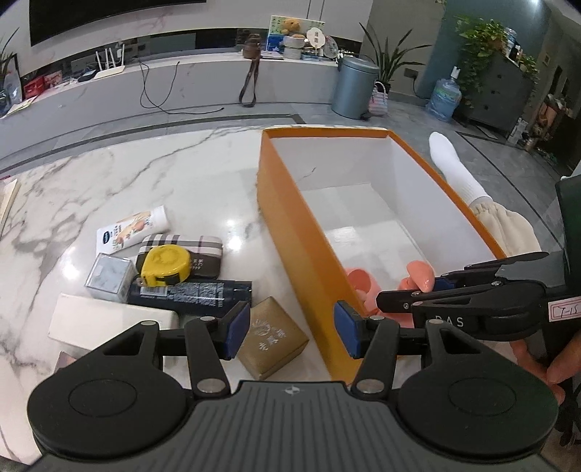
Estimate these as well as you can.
**which one closer to camera, the spot at x=318, y=24 or the spot at x=462, y=339?
Options: the spot at x=462, y=339 | the spot at x=318, y=24**
the spot at x=462, y=339

**Checking: how far is the spot at x=318, y=24 from the spot at x=387, y=449?
Options: 1663.9 centimeters | 210.5 centimeters | 835.3 centimeters | 419.3 centimeters**
210.5 centimeters

**Compute the depth of the spot at x=320, y=358 in camera coordinates.
Options: 27.1 centimeters | 44.1 centimeters | 10.3 centimeters | 16.7 centimeters**
27.1 centimeters

**Is the spot at x=268, y=279 set back farther from the camera than the spot at x=387, y=449?
Options: No | Yes**
Yes

**What is the depth value of the spot at x=202, y=112?
Options: 293.7 centimeters | 145.4 centimeters**
145.4 centimeters

**How far back from the lens is the spot at x=194, y=38?
Options: 287.3 centimeters | 133.2 centimeters**
133.2 centimeters

**How far from the spot at x=462, y=339 is the spot at x=268, y=279?
Options: 26.5 centimeters | 15.3 centimeters | 8.9 centimeters | 45.8 centimeters**
26.5 centimeters

